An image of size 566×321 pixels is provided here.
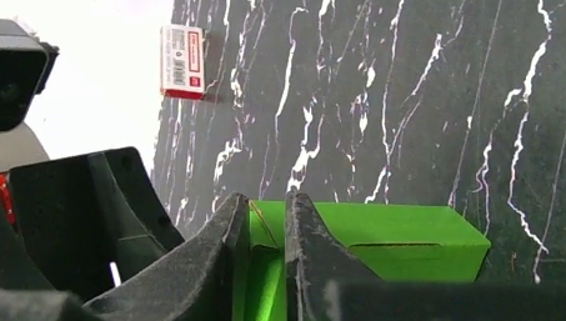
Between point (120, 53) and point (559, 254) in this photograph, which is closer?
point (559, 254)

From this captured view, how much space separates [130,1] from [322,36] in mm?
412

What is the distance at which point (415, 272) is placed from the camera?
0.173 m

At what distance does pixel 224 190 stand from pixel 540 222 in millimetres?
290

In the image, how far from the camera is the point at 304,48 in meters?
0.319

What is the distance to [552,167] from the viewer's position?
0.529 feet

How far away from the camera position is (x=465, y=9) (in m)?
0.198

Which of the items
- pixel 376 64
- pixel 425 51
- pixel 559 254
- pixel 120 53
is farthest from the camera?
pixel 120 53

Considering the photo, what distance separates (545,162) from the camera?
0.537ft

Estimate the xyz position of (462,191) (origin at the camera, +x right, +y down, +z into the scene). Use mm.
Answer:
(65, 11, 195)

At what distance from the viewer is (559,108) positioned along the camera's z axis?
160 mm

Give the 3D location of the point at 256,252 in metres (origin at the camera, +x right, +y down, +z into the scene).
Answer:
(-0.007, 0.026, 0.153)

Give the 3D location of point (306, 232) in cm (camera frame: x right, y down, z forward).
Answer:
(0.5, 1.4, 10.8)

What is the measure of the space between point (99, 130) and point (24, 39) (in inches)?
18.35

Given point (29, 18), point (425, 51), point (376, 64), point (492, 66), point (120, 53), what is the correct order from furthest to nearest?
point (120, 53), point (29, 18), point (376, 64), point (425, 51), point (492, 66)

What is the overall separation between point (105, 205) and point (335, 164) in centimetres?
11.2

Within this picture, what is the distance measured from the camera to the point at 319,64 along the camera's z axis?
0.984 ft

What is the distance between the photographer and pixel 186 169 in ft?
1.744

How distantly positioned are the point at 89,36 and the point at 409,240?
0.557 metres

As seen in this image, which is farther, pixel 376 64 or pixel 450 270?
pixel 376 64

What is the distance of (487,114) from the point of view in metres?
0.185

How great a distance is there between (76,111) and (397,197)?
51.9cm

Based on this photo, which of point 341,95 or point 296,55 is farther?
point 296,55
